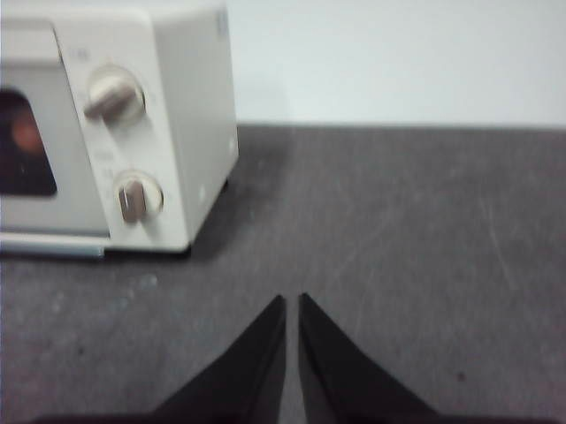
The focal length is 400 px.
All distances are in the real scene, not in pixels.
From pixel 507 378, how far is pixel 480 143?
45.4 cm

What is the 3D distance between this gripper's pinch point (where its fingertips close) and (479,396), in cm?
18.4

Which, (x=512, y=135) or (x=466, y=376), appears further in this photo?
(x=512, y=135)

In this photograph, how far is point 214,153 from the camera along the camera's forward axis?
1.247 ft

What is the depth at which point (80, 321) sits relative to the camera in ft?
0.963

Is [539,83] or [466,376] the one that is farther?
[539,83]

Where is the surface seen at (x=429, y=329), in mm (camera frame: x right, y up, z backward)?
(100, -86, -288)

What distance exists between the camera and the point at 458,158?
0.570 m

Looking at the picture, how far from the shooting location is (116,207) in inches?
12.08

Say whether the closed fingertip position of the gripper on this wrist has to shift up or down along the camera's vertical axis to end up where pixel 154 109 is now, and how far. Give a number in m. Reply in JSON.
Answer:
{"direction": "up", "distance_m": 0.097}

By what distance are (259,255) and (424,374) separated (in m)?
0.170

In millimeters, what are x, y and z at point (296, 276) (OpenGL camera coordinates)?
(6, -56, -340)

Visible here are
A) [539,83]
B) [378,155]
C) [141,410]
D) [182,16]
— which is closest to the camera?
[141,410]

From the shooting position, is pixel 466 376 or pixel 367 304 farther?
pixel 367 304

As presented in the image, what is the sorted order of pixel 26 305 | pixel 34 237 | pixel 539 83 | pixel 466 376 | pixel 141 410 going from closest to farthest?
1. pixel 141 410
2. pixel 466 376
3. pixel 26 305
4. pixel 34 237
5. pixel 539 83

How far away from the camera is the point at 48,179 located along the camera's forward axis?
306mm

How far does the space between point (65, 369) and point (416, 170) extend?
447 millimetres

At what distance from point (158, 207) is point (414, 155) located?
0.402 m

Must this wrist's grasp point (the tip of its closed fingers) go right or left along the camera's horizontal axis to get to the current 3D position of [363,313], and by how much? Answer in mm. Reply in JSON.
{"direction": "right", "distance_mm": 55}

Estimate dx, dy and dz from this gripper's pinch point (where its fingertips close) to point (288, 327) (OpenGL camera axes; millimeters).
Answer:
(-2, -55, -165)

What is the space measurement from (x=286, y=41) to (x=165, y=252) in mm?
432

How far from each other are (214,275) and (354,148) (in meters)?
0.344

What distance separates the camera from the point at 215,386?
0.073 metres

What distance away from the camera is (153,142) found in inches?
10.93

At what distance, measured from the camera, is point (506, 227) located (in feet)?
1.339

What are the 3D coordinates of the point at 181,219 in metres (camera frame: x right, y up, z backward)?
(-0.084, -0.007, -0.309)

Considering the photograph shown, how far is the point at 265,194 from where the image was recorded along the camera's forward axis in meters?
0.471
